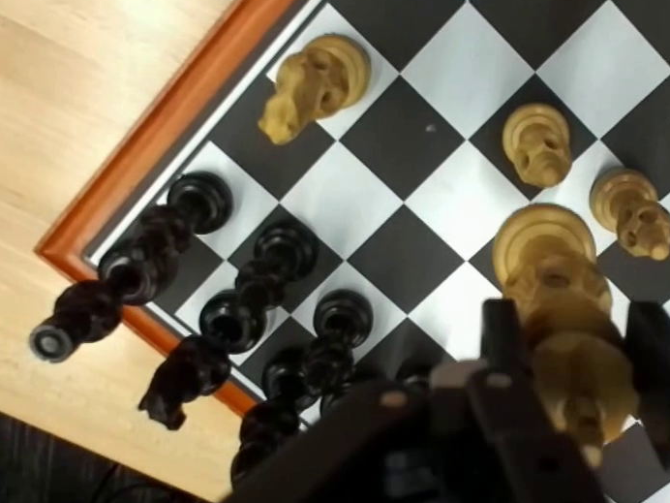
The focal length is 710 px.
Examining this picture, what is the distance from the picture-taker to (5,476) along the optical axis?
1.776 metres

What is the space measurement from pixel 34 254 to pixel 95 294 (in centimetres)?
9.6

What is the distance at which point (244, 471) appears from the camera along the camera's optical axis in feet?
0.916

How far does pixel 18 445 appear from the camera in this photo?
1729 mm

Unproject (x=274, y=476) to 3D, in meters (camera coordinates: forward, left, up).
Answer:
(0.101, 0.008, -0.031)

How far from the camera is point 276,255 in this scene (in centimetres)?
32.3

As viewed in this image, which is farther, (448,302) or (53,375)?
(53,375)

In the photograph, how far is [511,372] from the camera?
127 millimetres

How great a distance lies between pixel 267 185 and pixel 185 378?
0.302 ft

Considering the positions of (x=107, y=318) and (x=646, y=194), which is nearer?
(x=646, y=194)

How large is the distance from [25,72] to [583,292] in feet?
0.915

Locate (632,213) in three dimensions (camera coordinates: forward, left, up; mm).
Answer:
(249, -109, 14)

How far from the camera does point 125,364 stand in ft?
1.300

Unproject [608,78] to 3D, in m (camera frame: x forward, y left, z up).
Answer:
(0.279, -0.111, 0.071)

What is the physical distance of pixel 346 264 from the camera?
1.088 feet

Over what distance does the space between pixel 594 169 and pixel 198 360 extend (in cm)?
18.3

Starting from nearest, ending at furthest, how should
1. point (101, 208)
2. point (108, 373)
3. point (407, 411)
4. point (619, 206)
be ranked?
point (407, 411)
point (619, 206)
point (101, 208)
point (108, 373)

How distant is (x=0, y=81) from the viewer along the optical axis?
0.355 m

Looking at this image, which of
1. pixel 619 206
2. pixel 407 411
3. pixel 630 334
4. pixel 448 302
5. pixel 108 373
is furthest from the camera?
pixel 108 373

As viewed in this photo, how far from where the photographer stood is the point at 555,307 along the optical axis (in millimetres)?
177

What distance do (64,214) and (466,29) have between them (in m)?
0.204

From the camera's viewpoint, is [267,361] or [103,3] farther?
[267,361]

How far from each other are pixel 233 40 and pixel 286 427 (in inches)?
6.48
